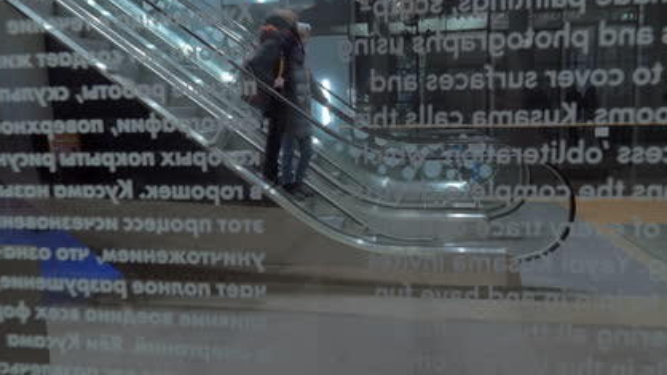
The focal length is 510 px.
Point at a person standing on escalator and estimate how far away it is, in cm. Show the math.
Position in the image: (276, 78)
Edge pixels: (272, 182), (280, 10)
Size in the image = sqrt((280 - 272)^2 + (182 - 10)^2) = 172 px
Physical size: about 160.3 cm
Depth = focal length * physical size / size in the image = 510 * 160.3 / 172 = 475.3 cm
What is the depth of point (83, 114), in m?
3.851
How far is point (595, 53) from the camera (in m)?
3.272
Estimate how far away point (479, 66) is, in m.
3.460
